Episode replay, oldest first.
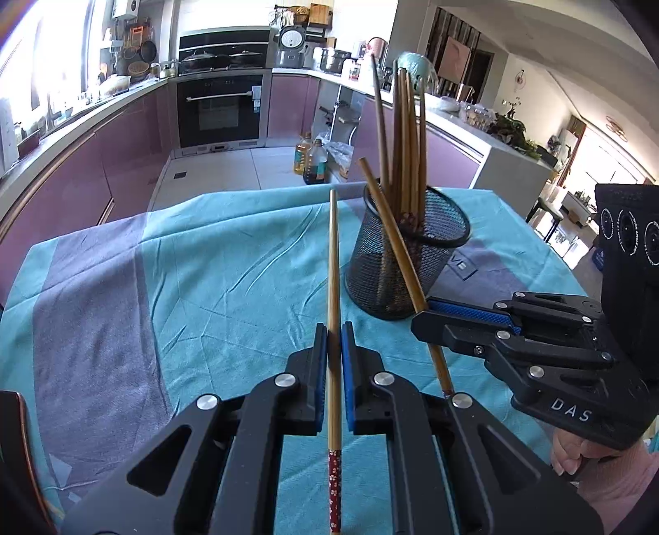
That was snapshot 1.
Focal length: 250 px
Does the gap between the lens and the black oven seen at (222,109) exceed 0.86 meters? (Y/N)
Y.

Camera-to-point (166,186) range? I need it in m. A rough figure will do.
1.5 meters.

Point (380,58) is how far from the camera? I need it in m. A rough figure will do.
1.3 meters.

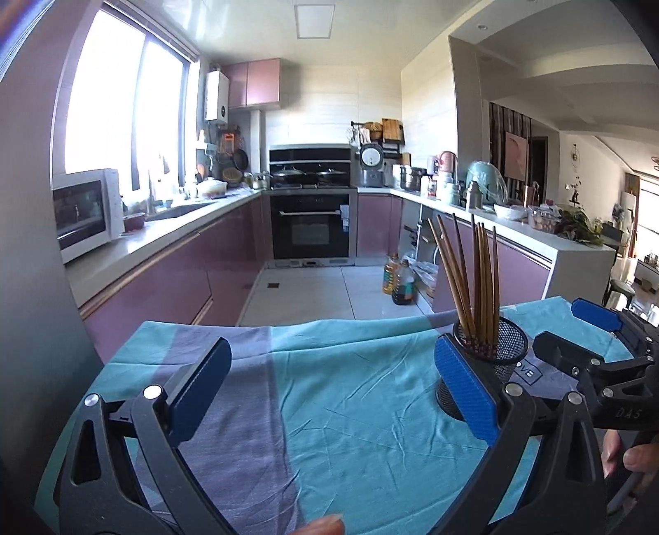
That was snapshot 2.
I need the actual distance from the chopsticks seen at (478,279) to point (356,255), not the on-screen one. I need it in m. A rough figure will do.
2.3 meters.

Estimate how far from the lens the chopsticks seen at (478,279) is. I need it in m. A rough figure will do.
0.3 meters.

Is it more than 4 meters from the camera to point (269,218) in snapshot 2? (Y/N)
N.

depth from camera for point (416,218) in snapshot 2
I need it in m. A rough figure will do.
1.8 meters.

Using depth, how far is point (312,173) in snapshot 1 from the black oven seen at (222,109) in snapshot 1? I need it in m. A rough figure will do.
1.1 meters.

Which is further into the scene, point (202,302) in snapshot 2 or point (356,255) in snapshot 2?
Point (356,255) in snapshot 2.

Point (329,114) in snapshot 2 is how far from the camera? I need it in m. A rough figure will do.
2.5 meters.

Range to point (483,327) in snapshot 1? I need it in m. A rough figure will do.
0.1 meters.

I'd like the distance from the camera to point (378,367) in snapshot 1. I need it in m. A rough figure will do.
0.1 meters.

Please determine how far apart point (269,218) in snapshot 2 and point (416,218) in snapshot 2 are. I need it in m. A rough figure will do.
1.3 meters.

